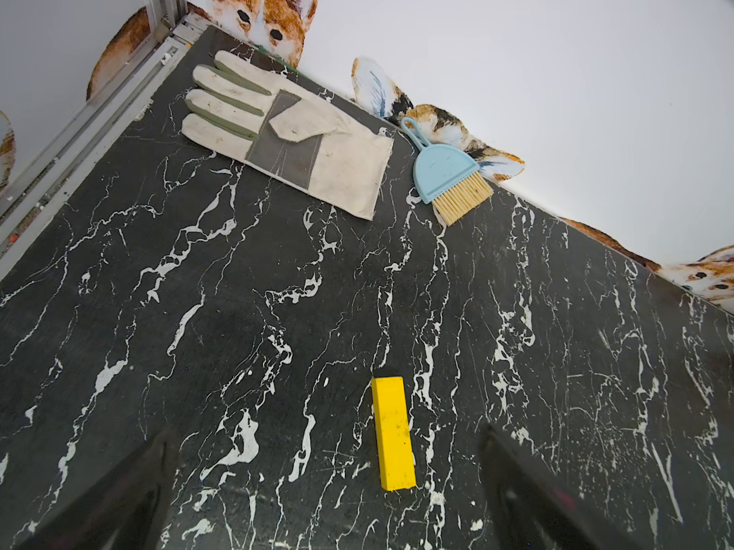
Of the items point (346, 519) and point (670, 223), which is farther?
point (670, 223)

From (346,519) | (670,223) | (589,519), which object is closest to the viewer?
(589,519)

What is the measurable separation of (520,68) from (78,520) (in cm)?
49.3

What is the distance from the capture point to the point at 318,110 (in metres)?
0.388

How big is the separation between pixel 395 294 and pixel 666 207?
43.3 cm

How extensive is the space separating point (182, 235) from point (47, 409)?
167 mm

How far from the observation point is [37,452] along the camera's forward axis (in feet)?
0.666

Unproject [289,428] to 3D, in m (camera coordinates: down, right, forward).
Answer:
(0.131, -0.072, 0.277)

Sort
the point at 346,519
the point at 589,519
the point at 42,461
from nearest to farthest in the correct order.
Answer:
the point at 589,519
the point at 42,461
the point at 346,519

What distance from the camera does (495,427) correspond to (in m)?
0.362

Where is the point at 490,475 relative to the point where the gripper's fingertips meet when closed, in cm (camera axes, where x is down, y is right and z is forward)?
(0.8, 4.8, 0.4)

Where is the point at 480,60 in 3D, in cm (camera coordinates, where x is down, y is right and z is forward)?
(-24.4, 13.4, 38.7)

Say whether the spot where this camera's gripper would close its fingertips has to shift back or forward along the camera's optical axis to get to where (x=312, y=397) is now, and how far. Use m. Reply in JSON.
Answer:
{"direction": "forward", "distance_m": 0.198}

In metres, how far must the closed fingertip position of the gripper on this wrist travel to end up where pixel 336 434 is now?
0.218

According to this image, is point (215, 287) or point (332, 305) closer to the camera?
point (215, 287)

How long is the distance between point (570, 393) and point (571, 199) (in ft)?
0.913

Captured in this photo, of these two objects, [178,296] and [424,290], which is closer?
[178,296]

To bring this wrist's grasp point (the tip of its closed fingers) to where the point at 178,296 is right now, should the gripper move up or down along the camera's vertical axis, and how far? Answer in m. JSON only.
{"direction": "up", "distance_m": 0.029}

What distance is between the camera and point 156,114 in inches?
12.43

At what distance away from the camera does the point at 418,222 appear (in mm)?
412

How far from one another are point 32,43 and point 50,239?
17.6 centimetres

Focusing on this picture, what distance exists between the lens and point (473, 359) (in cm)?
37.9

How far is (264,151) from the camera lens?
0.348 m

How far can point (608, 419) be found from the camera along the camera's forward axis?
43.1 cm

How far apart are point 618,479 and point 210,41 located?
2.341ft

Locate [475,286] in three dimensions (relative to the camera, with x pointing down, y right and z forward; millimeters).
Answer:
(13, 135, 415)

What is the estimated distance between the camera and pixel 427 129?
0.474 metres
